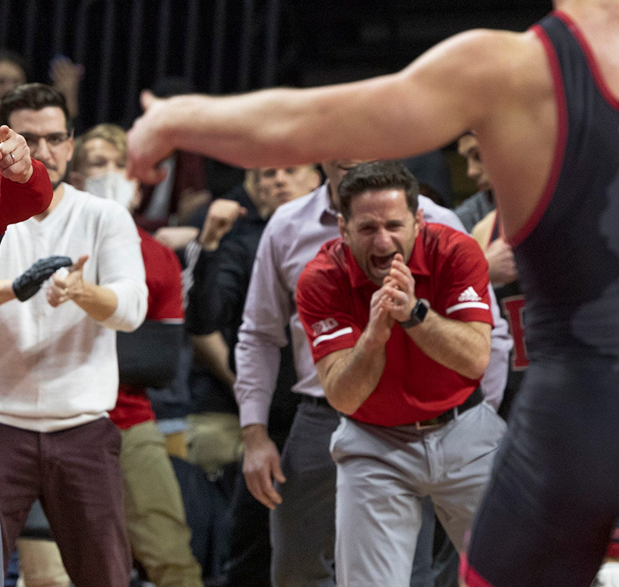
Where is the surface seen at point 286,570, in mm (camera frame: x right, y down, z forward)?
(-68, 844, 10150)

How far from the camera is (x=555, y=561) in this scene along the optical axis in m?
4.80

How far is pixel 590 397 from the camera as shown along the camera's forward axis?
4826 millimetres

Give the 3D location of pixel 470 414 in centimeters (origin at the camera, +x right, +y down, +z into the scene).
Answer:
(44, 33, 910)

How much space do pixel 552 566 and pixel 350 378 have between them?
155 inches

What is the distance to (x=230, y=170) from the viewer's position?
1997 centimetres

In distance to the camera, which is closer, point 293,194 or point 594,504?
point 594,504

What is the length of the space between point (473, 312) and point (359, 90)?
3.96 metres

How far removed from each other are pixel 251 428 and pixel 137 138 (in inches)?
212

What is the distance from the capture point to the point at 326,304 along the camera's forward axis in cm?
905

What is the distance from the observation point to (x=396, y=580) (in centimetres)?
878

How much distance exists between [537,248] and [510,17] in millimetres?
16485

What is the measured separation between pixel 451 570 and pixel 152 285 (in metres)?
1.86

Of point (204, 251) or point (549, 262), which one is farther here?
point (204, 251)

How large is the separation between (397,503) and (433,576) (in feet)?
4.70

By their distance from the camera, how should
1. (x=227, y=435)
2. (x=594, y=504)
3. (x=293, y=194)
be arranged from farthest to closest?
1. (x=227, y=435)
2. (x=293, y=194)
3. (x=594, y=504)

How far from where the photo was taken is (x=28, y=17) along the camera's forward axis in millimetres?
20892

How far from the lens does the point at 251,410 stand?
34.1 ft

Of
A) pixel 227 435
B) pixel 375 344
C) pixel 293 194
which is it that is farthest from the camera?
pixel 227 435

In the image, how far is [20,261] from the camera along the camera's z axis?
9.92 metres

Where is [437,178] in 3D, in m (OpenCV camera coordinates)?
(0.54, -0.48, 14.05)

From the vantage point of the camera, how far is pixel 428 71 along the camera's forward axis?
15.9 feet

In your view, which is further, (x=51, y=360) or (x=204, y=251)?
(x=204, y=251)
